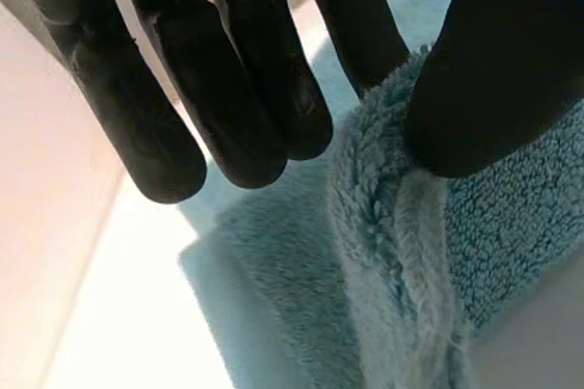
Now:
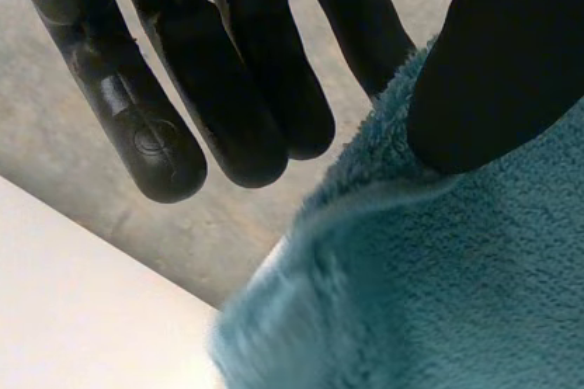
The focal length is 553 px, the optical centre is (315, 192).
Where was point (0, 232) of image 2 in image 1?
out of view
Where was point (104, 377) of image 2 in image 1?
[41, 135]
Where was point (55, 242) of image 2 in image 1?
[14, 41]
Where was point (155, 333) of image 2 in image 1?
[79, 126]
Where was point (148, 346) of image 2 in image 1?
[72, 132]
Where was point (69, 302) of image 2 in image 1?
[21, 83]
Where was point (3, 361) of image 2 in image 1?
out of view
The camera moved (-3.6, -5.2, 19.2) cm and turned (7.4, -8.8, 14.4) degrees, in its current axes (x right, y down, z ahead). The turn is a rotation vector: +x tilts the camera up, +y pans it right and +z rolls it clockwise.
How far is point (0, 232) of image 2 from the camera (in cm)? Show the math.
Match in image 1: out of view, so can't triangulate
Estimated depth ≈ 42.4 cm
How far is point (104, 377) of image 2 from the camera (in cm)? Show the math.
Match in image 1: (41, 135)
Lens distortion: small
Without the rotation = (41, 135) rotated by (-7.4, 8.8, -14.4) degrees = (142, 263)
Disparity in y = 263 - 377 = -114 px
Pixels from centre = 263 - 192 = 71 px
Depth = (focal length · move down - pixels from centre · move ahead) / disparity = (553 · (-5.2) - 71 · 19.2) / (-114) = (-2875.6 - 1363.2) / (-114) = -4238.8 / (-114) = 37.2 cm
